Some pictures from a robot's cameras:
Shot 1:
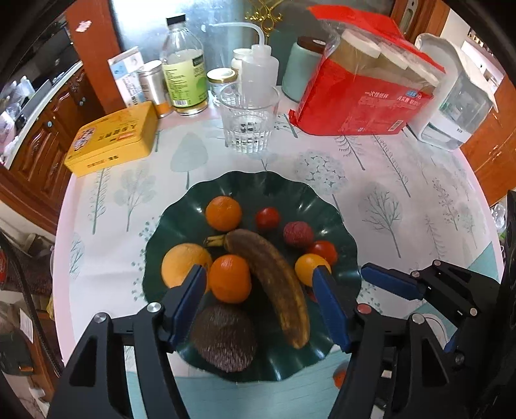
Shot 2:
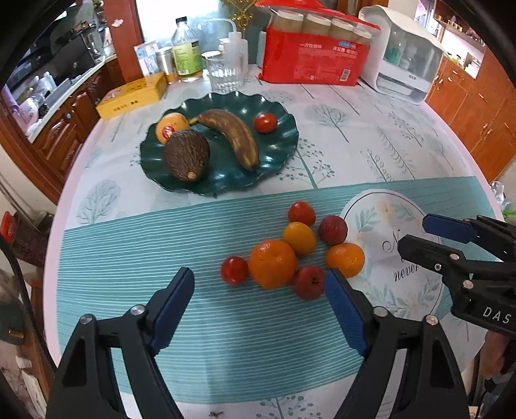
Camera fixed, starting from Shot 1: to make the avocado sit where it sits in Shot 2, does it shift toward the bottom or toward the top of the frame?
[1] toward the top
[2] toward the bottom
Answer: 1
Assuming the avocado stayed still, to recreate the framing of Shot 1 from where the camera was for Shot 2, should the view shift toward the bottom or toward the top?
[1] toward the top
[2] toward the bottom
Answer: 1
